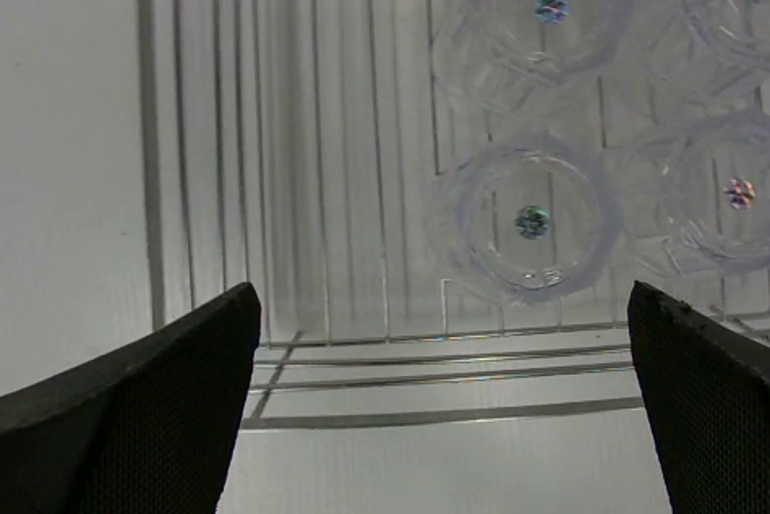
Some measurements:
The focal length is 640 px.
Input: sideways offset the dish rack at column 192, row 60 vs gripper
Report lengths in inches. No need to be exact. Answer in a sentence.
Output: In the left-right direction, the dish rack at column 192, row 60 is displaced from the claw by 5 inches to the left.
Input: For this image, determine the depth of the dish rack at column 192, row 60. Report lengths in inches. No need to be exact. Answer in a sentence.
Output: In this image, the depth of the dish rack at column 192, row 60 is roughly 14 inches.
